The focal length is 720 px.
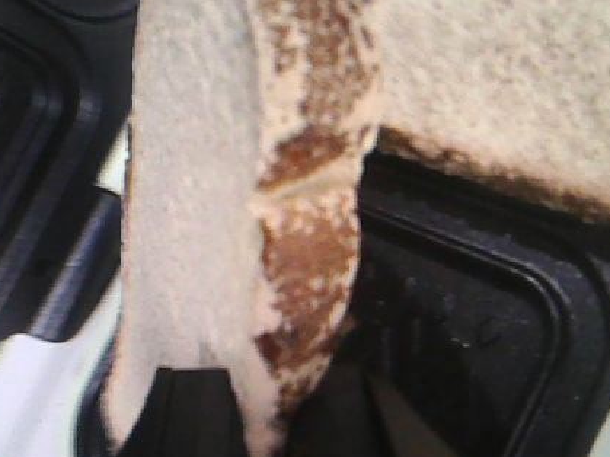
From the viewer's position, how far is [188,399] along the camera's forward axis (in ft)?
0.33

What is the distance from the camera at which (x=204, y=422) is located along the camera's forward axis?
3.71 inches

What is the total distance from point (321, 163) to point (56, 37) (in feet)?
0.49

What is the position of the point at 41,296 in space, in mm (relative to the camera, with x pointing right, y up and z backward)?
(-86, -22, -229)

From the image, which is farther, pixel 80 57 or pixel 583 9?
pixel 80 57

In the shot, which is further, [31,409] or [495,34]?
[31,409]

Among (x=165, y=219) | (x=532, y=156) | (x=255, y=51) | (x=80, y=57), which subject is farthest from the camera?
(x=80, y=57)

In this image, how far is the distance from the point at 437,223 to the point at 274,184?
10.4 cm

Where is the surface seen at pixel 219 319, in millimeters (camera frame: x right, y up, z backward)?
(-13, -14, -108)

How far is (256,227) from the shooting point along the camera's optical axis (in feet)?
0.30

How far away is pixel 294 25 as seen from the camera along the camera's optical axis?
0.301ft

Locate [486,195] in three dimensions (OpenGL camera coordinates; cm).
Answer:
(4.5, 0.8, -18.4)

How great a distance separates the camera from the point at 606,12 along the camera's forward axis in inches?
6.78

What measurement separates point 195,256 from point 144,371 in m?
0.05

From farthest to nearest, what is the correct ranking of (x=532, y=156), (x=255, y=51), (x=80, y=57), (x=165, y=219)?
(x=80, y=57) > (x=532, y=156) > (x=165, y=219) > (x=255, y=51)

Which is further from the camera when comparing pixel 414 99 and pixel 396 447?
pixel 414 99

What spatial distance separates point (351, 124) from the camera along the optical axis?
94mm

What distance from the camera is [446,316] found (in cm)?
18.2

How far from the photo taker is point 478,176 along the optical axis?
181 mm

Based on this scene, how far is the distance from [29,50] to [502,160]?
138mm

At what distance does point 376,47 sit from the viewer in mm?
100

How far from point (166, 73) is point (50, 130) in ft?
0.36

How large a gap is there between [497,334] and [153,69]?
10.1 centimetres
